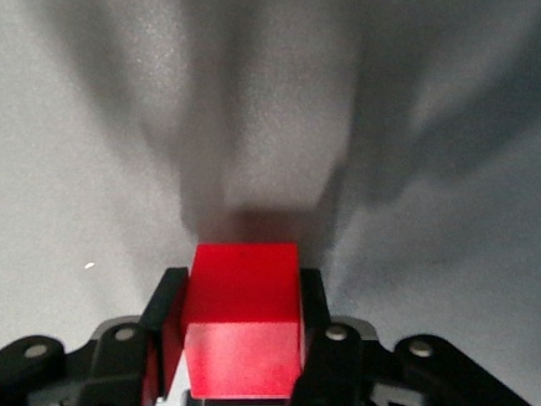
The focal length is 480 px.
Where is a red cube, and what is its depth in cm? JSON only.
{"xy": [241, 313], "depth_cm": 13.5}
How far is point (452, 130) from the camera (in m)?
0.14
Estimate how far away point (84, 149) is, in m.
0.14
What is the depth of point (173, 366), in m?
0.14
